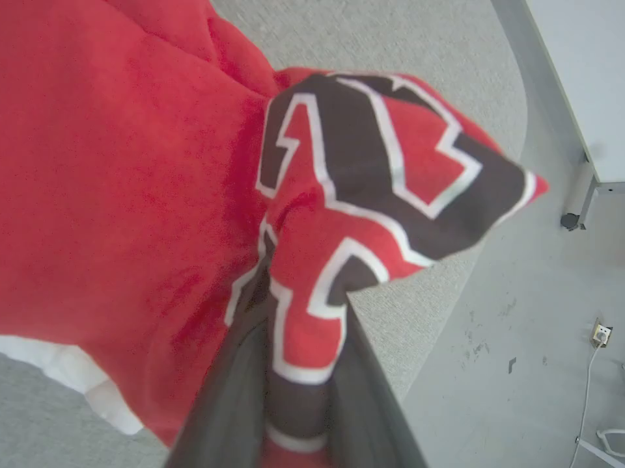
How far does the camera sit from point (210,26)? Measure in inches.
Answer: 4.8 in
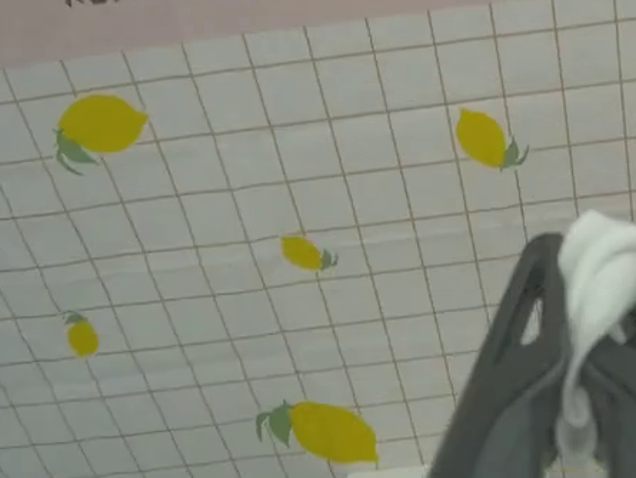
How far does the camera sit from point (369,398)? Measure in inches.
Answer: 29.1 in
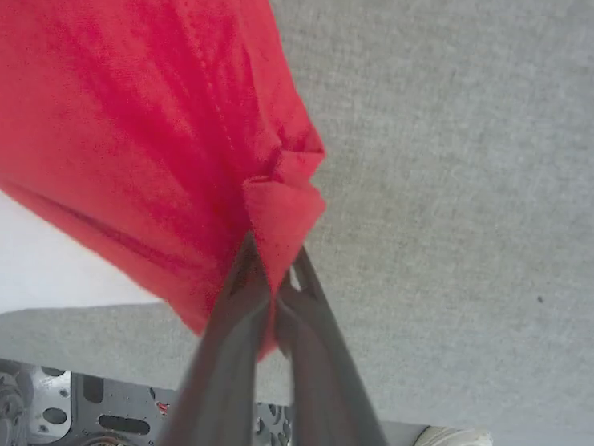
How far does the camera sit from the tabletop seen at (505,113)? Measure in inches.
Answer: 4.7 in
